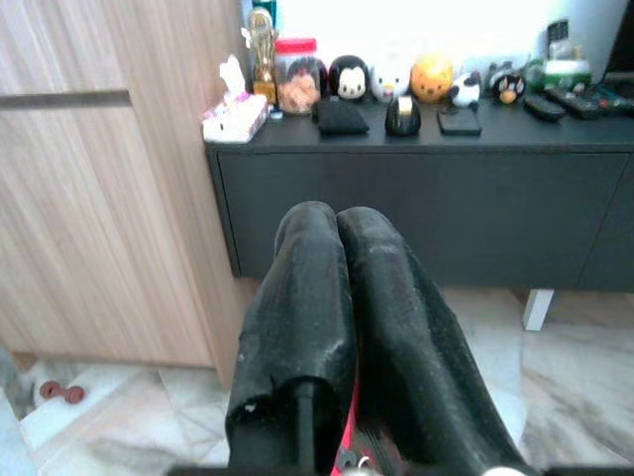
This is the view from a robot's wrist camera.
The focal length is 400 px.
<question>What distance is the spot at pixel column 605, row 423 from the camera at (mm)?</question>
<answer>About 838 mm.</answer>
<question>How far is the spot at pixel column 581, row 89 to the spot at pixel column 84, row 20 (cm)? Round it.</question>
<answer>About 101 cm.</answer>
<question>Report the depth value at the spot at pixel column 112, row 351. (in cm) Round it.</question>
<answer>About 94 cm.</answer>
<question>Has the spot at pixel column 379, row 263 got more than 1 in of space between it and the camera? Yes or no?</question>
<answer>Yes.</answer>
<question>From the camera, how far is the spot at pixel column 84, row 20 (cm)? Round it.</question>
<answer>About 53 cm.</answer>
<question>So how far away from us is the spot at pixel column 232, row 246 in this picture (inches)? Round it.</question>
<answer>About 36 in.</answer>
